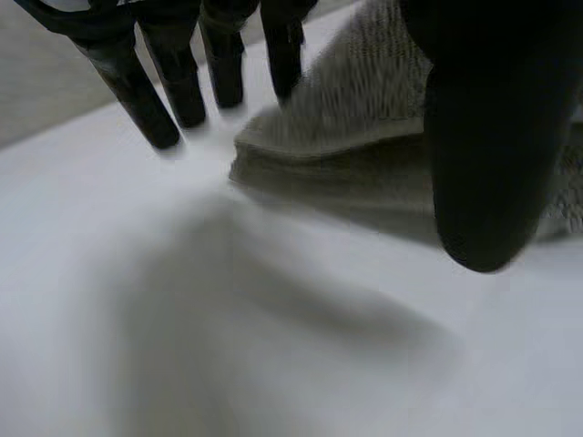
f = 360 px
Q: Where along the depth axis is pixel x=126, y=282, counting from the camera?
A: About 27 cm.
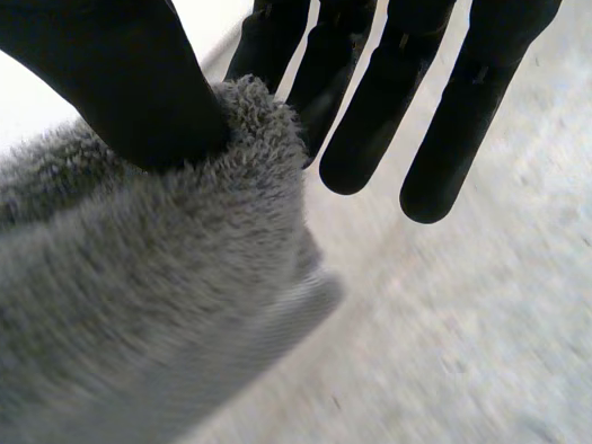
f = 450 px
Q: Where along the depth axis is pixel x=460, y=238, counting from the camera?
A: About 71 cm.
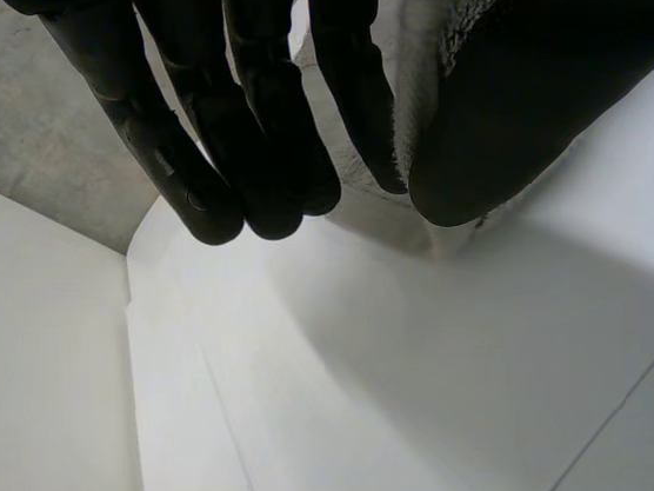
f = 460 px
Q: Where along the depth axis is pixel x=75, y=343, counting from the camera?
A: About 37 cm.
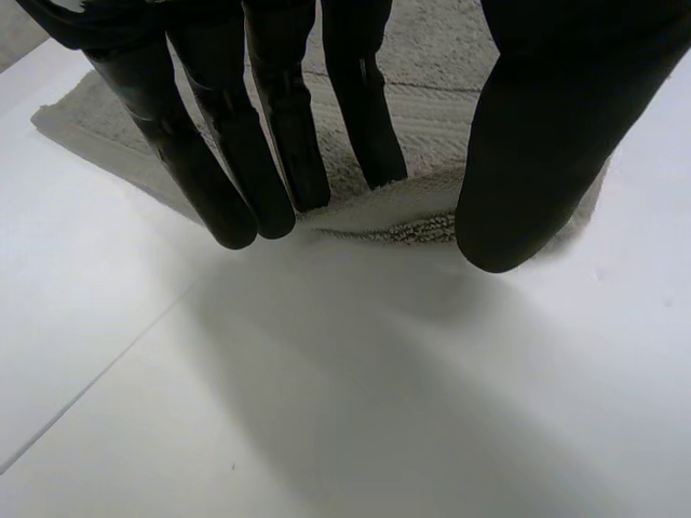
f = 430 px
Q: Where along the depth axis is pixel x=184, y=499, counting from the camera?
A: About 14 cm.
